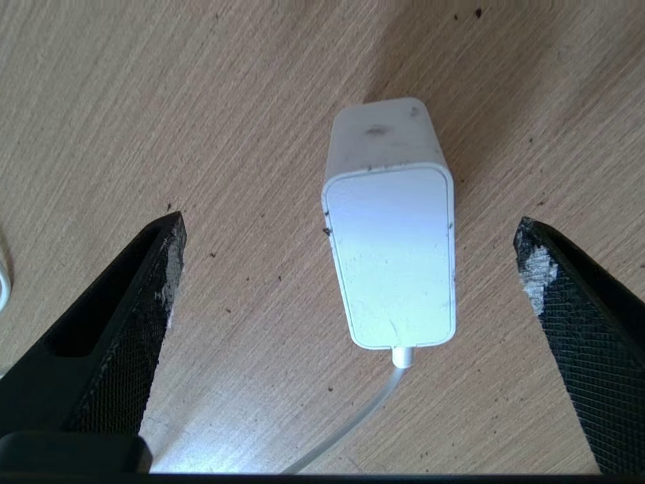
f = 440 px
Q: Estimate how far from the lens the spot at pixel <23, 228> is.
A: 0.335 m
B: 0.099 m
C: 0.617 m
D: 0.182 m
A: D: 0.182 m
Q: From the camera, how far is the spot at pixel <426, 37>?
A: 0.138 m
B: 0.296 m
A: A: 0.138 m
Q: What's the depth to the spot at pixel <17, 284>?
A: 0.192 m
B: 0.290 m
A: A: 0.192 m
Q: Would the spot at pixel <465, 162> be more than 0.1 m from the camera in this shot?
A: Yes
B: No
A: A: Yes
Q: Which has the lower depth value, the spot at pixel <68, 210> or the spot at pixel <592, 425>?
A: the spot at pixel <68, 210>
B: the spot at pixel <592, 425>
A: B: the spot at pixel <592, 425>
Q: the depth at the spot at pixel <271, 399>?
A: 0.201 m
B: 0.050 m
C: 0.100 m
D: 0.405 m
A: A: 0.201 m
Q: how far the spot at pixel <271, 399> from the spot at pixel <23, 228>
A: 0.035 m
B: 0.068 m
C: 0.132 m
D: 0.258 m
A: C: 0.132 m
